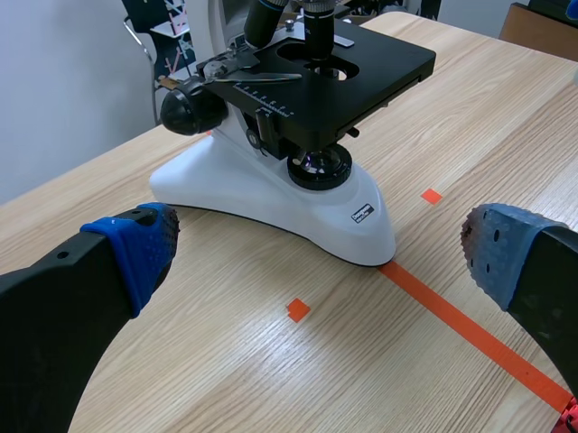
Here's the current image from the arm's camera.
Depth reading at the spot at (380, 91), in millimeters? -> Approx. 245 millimetres
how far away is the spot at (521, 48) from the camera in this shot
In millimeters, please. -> Approx. 627 millimetres
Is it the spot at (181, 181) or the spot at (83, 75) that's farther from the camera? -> The spot at (83, 75)
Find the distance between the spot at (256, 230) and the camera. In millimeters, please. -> Approx. 408 millimetres
